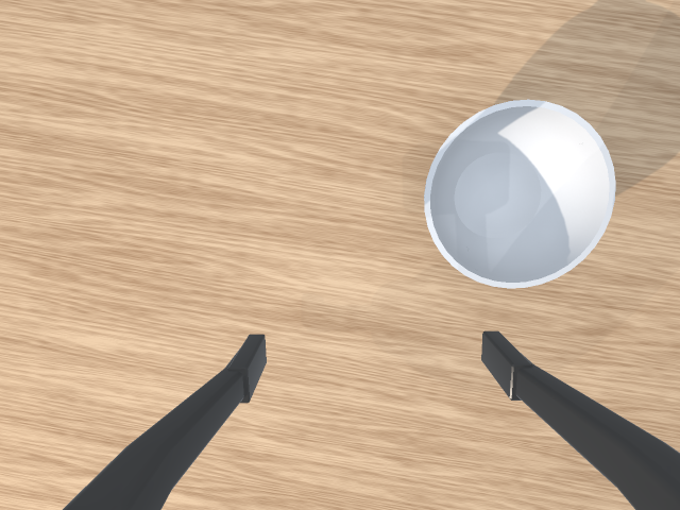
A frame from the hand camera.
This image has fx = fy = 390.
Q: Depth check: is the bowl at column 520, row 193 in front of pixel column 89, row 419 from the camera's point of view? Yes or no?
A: yes
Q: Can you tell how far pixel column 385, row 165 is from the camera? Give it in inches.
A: I'd estimate 9.0 inches.
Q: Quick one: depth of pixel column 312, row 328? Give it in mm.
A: Approximately 250 millimeters.
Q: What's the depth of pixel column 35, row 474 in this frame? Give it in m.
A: Close to 0.281 meters.
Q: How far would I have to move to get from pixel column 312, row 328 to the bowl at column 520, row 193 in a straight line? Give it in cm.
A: Best guess: 14.7 centimeters.
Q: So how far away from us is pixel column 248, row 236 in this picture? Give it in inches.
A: Maybe 9.5 inches.
